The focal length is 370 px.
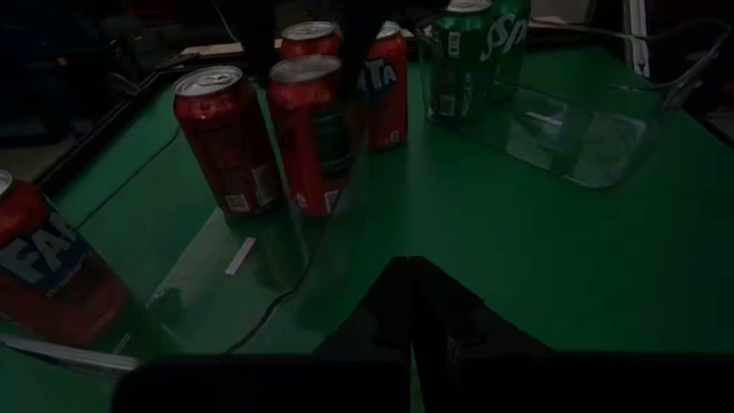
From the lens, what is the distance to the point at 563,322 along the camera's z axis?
0.253 metres

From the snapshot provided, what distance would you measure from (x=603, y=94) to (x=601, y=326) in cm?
35.7

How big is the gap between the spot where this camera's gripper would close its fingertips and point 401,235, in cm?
21.8

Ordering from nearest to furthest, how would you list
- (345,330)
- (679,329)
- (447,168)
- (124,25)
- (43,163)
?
(345,330) → (679,329) → (447,168) → (43,163) → (124,25)

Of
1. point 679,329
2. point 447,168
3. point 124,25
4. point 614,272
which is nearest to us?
point 679,329

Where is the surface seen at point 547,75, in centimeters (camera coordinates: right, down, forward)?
(25.8, -19.6, 53.6)

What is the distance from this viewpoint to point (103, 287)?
271mm

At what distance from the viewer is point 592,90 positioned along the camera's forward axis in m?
0.490

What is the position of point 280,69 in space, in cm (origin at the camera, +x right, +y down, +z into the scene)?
(-6.5, -10.3, 27.1)

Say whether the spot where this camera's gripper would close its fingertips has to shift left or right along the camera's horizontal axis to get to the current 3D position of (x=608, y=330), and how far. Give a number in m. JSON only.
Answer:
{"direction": "right", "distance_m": 0.150}

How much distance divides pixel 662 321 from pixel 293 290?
26.2cm

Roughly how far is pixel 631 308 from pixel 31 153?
9.975 feet

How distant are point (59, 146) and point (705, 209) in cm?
299.9

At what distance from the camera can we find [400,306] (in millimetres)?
73

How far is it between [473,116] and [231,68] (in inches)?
10.65

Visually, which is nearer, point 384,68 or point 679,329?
point 679,329

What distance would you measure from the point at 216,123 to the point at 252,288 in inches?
5.22

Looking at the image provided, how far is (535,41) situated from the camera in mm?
621

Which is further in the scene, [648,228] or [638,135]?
[638,135]

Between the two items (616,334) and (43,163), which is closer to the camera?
(616,334)

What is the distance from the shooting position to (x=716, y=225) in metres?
0.303

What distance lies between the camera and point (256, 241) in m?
0.336

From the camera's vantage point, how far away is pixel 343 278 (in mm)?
298

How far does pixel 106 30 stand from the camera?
2.683 meters

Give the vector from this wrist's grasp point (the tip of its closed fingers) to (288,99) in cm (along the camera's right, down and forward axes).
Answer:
(-6.7, -9.6, 14.8)

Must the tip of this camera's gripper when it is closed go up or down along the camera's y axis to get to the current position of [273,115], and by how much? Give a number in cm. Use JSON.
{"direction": "up", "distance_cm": 8.9}

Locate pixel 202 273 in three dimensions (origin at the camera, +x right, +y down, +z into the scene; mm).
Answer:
(-142, 54, 314)
